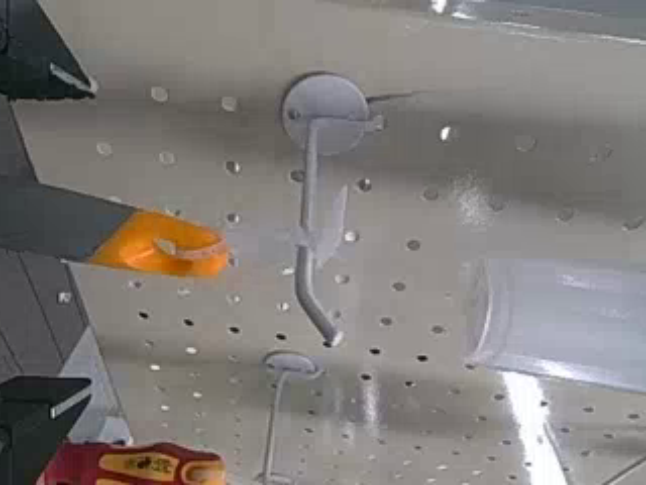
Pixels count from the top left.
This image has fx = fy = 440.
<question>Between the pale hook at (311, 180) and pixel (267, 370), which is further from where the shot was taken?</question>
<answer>Pixel (267, 370).</answer>
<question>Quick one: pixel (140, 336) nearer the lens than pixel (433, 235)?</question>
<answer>No.</answer>
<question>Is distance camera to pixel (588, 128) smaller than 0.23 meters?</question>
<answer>Yes.</answer>
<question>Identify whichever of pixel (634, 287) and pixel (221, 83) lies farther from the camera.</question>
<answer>Pixel (221, 83).</answer>
